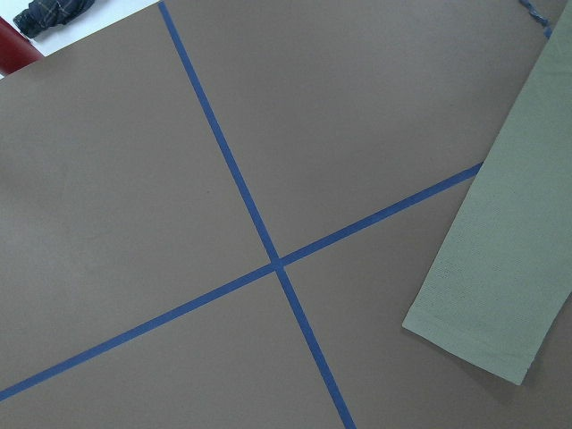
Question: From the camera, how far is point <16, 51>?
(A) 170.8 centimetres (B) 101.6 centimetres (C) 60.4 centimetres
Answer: (C) 60.4 centimetres

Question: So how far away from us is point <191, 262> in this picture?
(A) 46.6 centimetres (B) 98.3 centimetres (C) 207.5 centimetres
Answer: (A) 46.6 centimetres

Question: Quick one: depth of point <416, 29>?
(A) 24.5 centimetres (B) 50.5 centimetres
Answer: (B) 50.5 centimetres

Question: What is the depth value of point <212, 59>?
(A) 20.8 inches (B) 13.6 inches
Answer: (A) 20.8 inches

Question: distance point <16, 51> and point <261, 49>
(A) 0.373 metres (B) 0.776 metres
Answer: (A) 0.373 metres

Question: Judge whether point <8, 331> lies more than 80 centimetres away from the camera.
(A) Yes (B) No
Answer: (B) No

